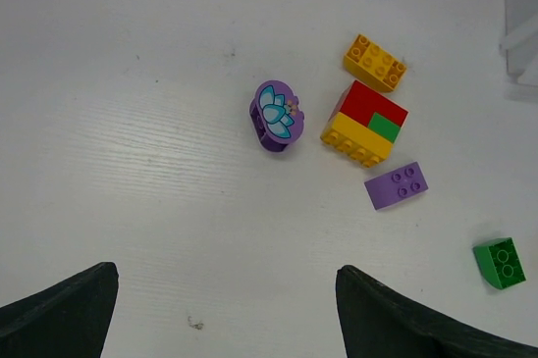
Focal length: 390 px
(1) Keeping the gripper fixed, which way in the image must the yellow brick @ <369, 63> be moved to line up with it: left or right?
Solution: left
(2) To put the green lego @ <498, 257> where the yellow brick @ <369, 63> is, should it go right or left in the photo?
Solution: left
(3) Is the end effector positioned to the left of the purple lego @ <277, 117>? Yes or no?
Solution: yes
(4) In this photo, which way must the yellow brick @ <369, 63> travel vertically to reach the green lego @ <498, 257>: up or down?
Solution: down
